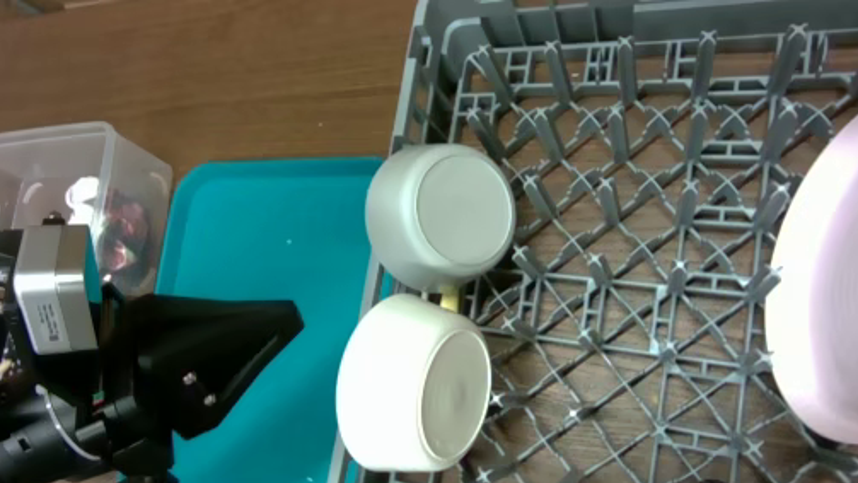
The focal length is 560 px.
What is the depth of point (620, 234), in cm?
44.6
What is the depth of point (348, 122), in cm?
58.4
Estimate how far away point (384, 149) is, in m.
0.56
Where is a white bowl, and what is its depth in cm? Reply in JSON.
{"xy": [413, 386], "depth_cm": 34.2}
